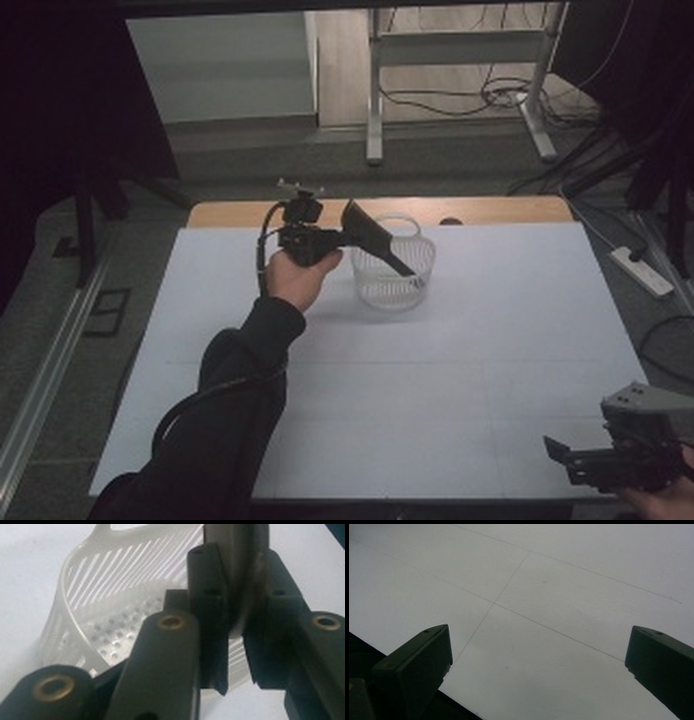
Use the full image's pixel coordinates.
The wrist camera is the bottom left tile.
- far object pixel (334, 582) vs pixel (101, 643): pixel (334, 582)
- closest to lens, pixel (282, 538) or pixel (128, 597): pixel (128, 597)
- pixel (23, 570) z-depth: 0.236 metres
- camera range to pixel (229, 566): 0.090 metres
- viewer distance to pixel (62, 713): 0.059 metres
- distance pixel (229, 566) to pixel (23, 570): 0.187 metres
